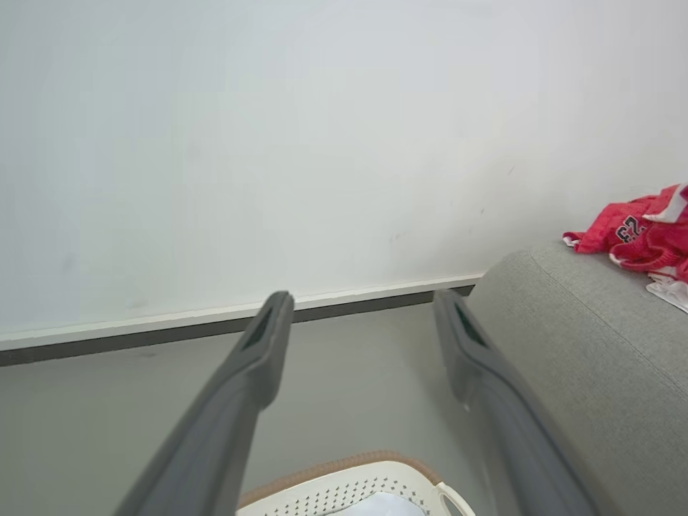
### Checking: how far is pixel x=675, y=350 from my camera right now, in inches?
14.0 inches

### What distance is pixel x=656, y=353 from the camera at, in inches?
14.2 inches

### need distance pixel x=656, y=353 to pixel x=527, y=415
[inches]
17.2 inches

### Is pixel x=117, y=488 nearer the camera than pixel x=610, y=373, or is it the reverse?
pixel x=610, y=373

### What distance is pixel x=383, y=274 from the camera at, in inches?
30.9 inches

### Would you say pixel x=638, y=99 is behind pixel x=527, y=415, depth-wise, from the camera's view?
yes

